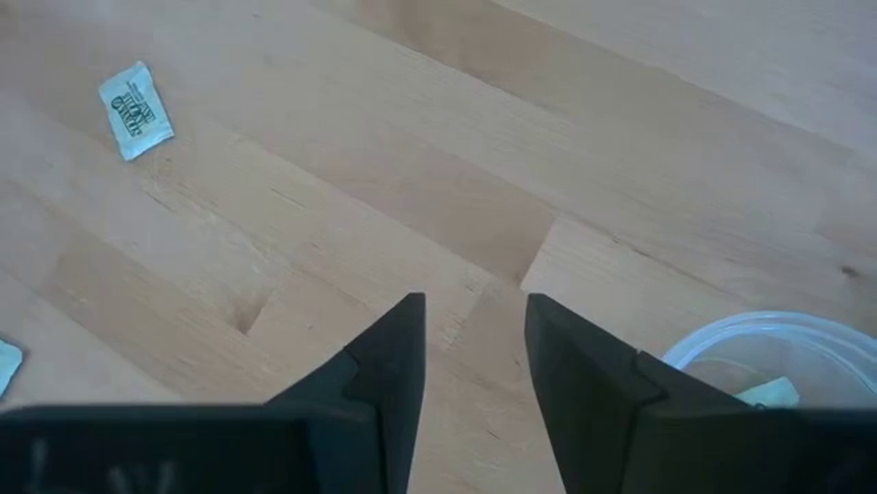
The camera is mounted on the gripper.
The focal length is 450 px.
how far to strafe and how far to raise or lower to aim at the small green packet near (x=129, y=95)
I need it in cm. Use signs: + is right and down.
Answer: [-20.9, -4.7]
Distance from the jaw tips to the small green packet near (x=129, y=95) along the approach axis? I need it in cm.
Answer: 20.2
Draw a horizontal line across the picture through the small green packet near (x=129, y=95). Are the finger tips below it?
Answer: yes
